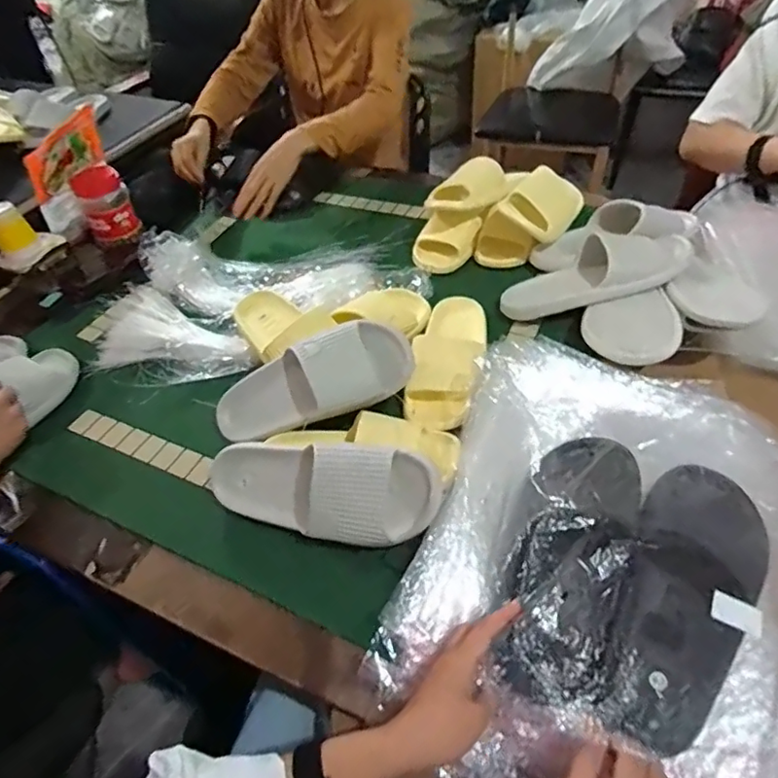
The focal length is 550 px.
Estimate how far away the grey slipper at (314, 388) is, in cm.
70.1
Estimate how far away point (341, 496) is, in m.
0.564
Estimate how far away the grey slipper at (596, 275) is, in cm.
79.5
